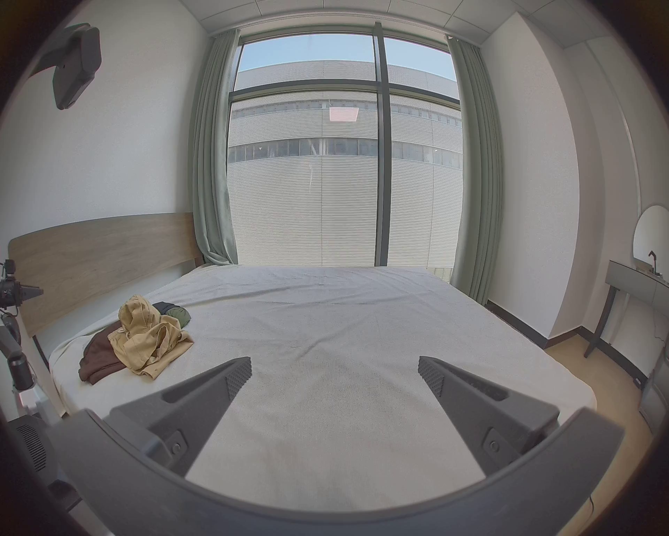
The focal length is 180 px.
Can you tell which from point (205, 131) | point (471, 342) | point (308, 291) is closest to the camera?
point (471, 342)

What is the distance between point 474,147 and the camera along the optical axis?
3.636 feet

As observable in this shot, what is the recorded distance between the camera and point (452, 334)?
550 millimetres

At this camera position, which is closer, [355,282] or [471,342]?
[471,342]

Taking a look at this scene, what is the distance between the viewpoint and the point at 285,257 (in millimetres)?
1593

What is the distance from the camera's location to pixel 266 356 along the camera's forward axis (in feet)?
1.565

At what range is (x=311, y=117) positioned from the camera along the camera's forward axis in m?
1.294

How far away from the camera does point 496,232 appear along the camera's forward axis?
1.268 metres

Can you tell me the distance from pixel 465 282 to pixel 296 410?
1656 millimetres

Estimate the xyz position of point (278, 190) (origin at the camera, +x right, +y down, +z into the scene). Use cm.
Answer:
(-49.2, -66.7, 145.1)

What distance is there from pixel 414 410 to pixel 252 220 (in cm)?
166.4

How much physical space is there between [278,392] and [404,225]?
57.26 inches

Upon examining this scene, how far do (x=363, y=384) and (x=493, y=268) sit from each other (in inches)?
68.31

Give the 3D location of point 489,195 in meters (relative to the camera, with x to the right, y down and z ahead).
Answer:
(1.343, -0.623, 1.197)

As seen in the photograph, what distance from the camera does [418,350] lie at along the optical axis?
49.2 cm

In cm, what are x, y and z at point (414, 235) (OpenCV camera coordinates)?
(68.8, -27.7, 146.4)

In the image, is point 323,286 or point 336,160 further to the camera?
point 336,160

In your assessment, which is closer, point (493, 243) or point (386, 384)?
point (386, 384)

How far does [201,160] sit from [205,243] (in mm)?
699

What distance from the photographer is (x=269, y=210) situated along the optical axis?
1487 millimetres

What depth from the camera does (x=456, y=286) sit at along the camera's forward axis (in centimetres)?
142.3

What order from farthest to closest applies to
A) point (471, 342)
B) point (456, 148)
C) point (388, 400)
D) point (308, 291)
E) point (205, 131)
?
point (456, 148) > point (205, 131) > point (308, 291) > point (471, 342) > point (388, 400)

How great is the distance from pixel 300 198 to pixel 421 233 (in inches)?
42.76
